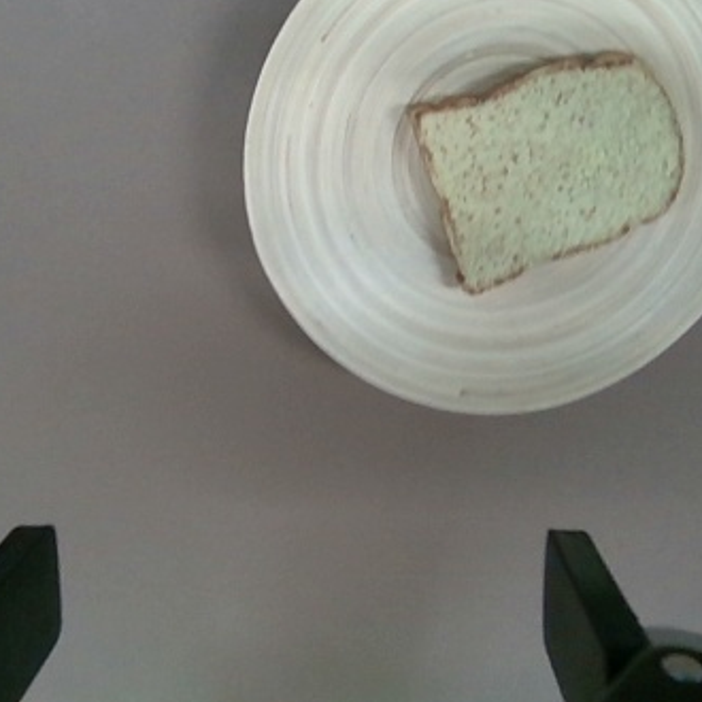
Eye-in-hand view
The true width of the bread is 13.9cm.
